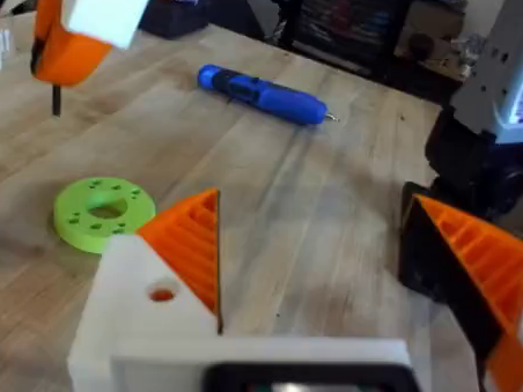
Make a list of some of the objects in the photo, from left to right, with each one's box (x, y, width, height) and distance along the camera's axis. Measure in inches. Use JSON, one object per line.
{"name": "green plastic disc", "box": [53, 177, 102, 77], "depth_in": 14.8}
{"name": "blue electric screwdriver", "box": [198, 65, 140, 60], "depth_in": 25.2}

